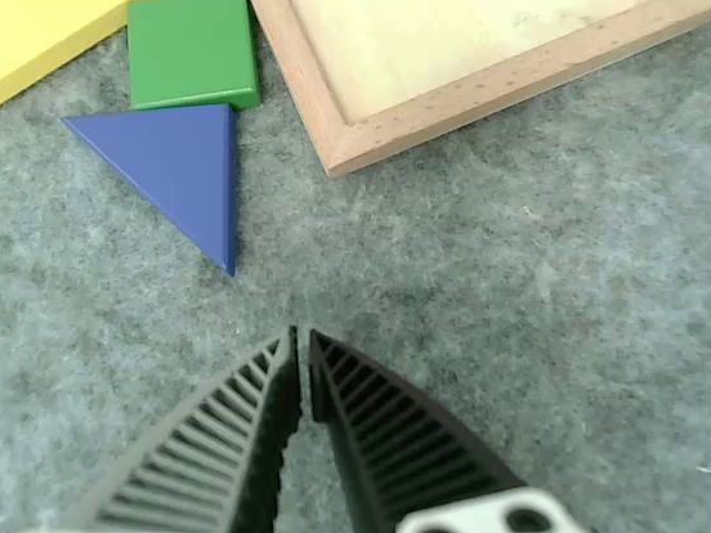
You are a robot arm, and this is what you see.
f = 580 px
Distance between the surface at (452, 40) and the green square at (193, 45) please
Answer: 69 mm.
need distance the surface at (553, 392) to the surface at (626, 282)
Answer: 32 mm.
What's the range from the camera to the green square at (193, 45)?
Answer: 156 mm.
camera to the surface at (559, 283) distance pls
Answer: 142 mm.
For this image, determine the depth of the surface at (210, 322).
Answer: 147 mm.
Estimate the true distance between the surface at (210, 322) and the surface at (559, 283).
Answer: 87 mm.
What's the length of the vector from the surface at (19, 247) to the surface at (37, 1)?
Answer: 69 mm.
